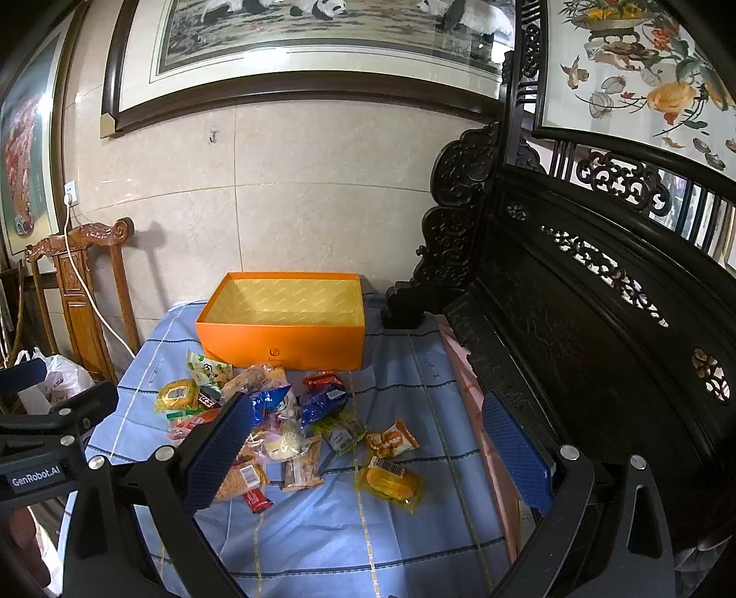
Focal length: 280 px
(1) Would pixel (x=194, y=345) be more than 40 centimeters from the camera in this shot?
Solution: yep
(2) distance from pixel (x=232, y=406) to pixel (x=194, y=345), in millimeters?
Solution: 599 millimeters
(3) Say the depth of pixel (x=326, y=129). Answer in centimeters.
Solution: 51.7 centimeters
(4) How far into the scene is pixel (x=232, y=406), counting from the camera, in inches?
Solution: 3.7 inches
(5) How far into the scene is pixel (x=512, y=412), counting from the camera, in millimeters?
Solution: 88 millimeters
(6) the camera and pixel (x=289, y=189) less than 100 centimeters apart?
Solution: yep
